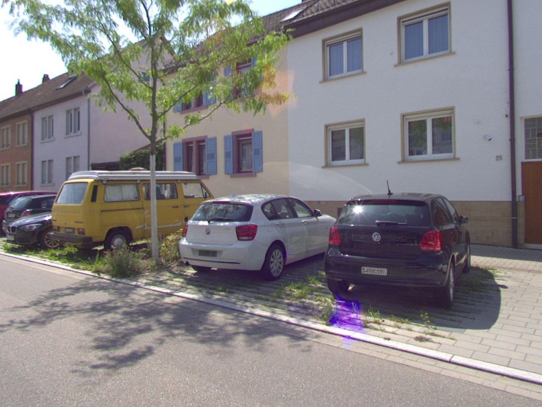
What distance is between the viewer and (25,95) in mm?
38918

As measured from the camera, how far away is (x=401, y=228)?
5.12 meters

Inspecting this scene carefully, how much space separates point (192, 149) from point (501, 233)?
1295 cm

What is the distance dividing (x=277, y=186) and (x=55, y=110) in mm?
18941

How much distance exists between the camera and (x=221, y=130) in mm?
16681

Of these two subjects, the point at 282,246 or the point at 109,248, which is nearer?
the point at 282,246

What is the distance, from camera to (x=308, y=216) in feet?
27.0

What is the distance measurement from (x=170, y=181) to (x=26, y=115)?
77.9 ft

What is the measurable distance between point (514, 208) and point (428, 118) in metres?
3.26

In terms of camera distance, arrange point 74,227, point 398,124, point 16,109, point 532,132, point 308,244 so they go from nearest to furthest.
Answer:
point 308,244 → point 74,227 → point 532,132 → point 398,124 → point 16,109

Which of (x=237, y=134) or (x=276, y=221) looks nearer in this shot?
(x=276, y=221)

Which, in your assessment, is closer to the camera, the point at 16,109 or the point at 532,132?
the point at 532,132

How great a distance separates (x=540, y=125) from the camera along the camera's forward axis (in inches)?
390

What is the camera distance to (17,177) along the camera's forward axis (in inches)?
1186

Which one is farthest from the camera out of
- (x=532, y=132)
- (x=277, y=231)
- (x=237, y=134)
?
(x=237, y=134)

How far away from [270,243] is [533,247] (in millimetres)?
7235

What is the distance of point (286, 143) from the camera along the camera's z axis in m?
14.6

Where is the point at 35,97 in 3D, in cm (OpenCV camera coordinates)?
(-1861, -811, 3143)

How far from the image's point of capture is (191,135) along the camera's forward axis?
17.8 meters

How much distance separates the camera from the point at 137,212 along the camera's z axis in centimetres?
1013

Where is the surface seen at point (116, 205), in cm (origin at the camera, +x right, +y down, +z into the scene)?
(-372, 5, 969)

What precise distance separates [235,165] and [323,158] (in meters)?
4.17

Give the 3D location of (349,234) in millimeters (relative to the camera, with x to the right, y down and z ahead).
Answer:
(1063, 407, 5526)
